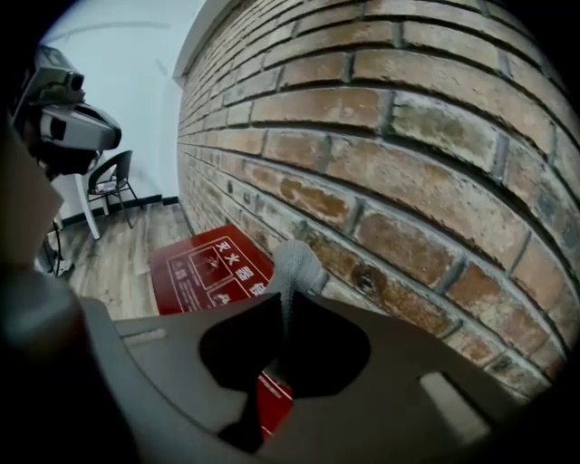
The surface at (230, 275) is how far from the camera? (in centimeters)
roughly 19.8 cm
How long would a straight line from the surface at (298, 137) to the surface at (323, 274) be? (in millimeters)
roughly 201 mm
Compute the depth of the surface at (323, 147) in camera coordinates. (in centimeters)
roughly 15.1 cm
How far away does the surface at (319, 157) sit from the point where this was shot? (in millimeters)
roughly 158 mm
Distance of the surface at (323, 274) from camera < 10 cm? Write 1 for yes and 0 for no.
0
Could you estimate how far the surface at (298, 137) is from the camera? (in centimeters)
roughly 16.9 cm
